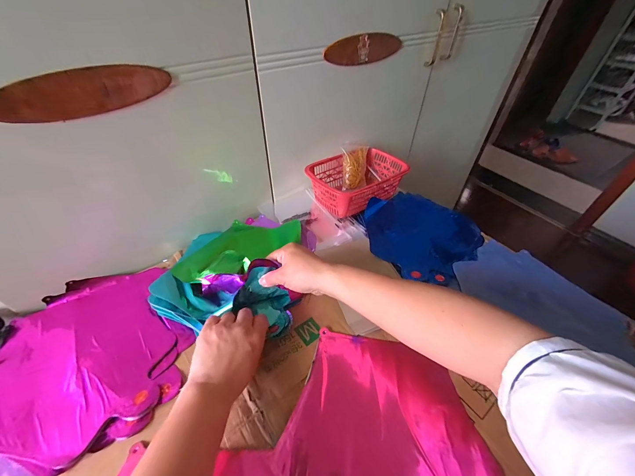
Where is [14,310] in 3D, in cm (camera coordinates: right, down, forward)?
(-45.3, 10.9, 40.8)

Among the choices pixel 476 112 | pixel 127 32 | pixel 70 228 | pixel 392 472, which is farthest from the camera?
pixel 476 112

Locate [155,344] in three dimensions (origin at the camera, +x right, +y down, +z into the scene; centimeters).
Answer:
(-22.7, 15.0, 38.3)

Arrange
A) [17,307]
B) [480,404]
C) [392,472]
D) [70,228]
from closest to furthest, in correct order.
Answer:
[392,472], [480,404], [17,307], [70,228]

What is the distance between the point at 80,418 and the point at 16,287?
0.236m

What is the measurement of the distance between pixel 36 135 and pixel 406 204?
2.343 ft

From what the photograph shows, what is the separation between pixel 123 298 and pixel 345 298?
0.358 meters

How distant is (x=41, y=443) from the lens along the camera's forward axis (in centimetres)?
29.9

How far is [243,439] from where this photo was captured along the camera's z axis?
30.9 cm

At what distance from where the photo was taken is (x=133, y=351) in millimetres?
373

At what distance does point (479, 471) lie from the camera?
11.69 inches

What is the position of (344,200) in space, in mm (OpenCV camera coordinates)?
(53, -74, 539)

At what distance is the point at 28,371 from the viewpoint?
35.5cm

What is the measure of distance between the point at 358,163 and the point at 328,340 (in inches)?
16.46

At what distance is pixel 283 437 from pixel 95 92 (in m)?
0.472

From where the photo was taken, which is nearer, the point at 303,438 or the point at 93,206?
the point at 303,438

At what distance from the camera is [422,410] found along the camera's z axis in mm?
337

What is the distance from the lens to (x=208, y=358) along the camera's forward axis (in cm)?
29.8

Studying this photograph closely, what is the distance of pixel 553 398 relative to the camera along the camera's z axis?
0.198m

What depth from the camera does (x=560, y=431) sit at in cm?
18.9

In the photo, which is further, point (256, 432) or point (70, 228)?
point (70, 228)

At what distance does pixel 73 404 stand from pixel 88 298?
17.3cm

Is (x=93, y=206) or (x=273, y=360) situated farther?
(x=93, y=206)
